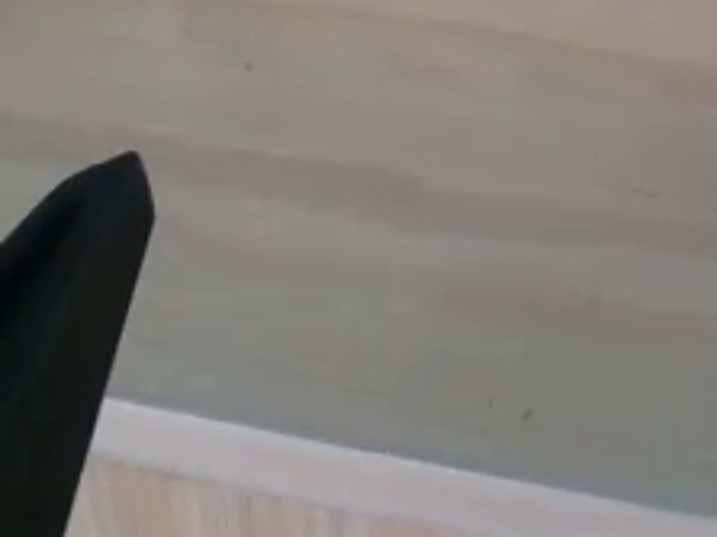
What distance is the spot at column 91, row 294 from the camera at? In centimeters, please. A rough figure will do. Looks like 10 cm.
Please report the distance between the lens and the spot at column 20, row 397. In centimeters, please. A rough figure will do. Roughly 9 cm.
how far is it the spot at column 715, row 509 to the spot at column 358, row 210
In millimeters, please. That's roughly 163 mm.
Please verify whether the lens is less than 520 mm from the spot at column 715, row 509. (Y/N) Y
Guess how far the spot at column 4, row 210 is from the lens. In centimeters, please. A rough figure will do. Maybe 37 cm.
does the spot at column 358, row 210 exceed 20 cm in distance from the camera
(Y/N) Y
